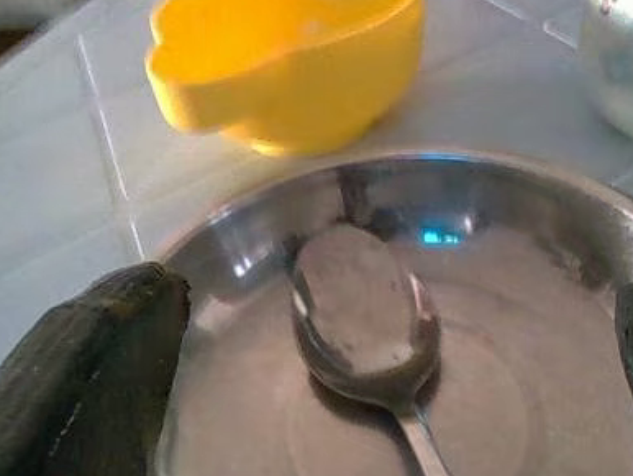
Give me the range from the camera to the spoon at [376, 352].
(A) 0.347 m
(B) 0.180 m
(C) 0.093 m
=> B
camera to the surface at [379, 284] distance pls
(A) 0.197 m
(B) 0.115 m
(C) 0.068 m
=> A
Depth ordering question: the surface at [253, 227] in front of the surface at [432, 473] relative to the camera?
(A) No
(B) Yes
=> A
